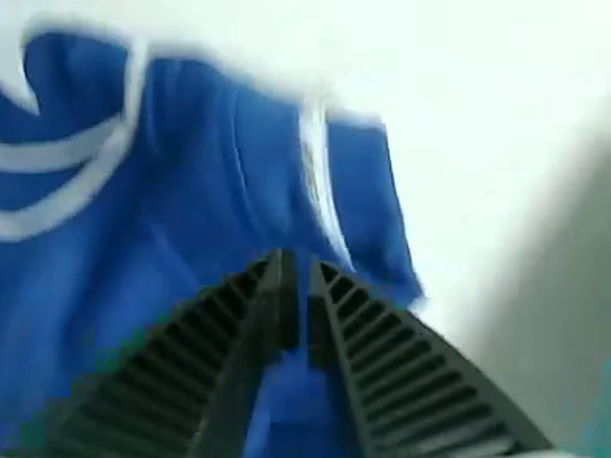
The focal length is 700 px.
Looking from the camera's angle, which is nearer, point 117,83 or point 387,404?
point 387,404

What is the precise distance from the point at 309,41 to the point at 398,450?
0.530ft

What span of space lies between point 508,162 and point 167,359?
0.503ft

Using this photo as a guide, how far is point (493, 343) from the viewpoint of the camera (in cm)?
22.3

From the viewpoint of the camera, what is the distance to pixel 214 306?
118 millimetres

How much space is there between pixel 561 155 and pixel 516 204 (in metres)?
0.023

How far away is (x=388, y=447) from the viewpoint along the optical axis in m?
0.088

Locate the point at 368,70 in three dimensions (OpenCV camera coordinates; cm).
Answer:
(2.0, -5.1, 22.4)

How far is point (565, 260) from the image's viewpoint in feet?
0.740

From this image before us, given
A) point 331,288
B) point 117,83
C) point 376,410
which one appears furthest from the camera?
point 117,83

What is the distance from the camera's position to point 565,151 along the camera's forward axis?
0.744ft

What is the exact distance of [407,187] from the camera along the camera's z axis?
223 millimetres

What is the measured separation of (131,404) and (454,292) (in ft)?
0.481

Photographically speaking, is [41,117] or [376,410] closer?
[376,410]

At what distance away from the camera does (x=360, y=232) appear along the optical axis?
20.6 centimetres

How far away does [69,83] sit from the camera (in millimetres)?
214

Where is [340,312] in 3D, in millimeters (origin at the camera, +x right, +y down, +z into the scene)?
(6, 14, 118)

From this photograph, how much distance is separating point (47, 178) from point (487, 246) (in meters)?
0.137

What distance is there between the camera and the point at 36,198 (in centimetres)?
21.2

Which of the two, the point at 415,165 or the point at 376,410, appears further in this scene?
the point at 415,165

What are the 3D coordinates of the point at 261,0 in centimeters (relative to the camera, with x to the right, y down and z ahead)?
(-1.4, -7.3, 22.2)

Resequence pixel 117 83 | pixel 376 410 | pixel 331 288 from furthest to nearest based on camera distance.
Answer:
pixel 117 83, pixel 331 288, pixel 376 410

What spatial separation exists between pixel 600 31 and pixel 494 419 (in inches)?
7.15
